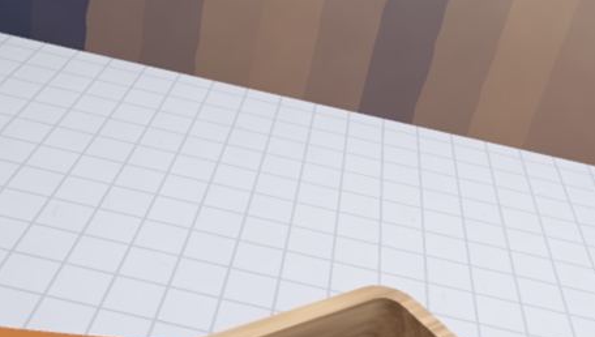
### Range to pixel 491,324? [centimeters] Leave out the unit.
35.8

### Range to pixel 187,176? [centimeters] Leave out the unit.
41.6

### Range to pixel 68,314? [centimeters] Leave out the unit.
30.9

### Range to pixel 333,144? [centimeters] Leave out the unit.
48.2

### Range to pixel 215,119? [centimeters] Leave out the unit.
48.0

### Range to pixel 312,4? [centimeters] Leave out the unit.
66.8

